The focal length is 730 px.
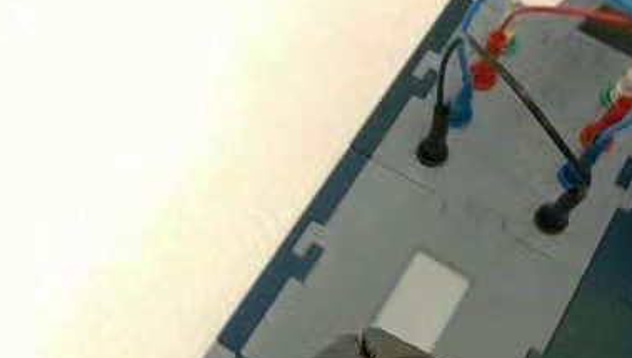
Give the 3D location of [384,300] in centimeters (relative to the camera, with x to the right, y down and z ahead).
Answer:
(2.7, 4.8, 28.2)

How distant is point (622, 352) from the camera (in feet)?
0.904

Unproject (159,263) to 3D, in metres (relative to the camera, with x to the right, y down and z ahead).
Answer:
(-0.082, 0.045, 0.375)

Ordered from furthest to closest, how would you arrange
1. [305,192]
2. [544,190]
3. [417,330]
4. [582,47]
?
[305,192]
[582,47]
[544,190]
[417,330]

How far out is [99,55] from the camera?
0.430 meters

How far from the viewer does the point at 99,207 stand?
0.388 meters

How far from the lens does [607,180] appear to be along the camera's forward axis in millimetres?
308

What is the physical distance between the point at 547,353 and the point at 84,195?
0.251 meters

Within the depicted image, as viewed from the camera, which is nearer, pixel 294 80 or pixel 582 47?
pixel 582 47

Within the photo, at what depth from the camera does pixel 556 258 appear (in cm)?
29.1

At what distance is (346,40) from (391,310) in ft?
0.685

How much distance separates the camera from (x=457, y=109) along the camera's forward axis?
308 millimetres

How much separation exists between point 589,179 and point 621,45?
0.076 metres

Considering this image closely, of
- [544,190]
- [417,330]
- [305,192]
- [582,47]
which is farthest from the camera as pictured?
[305,192]

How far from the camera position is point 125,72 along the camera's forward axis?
0.426 metres

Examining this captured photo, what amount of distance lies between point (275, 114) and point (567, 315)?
20.3 centimetres

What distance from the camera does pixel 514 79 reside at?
322 mm

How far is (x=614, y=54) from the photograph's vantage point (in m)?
0.336

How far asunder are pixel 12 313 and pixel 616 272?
0.938 feet

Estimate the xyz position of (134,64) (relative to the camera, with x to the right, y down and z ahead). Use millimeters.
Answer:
(-106, -67, 428)

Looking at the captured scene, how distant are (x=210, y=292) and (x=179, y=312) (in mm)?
19

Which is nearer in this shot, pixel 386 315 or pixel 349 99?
pixel 386 315

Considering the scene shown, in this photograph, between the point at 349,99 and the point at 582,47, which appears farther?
the point at 349,99
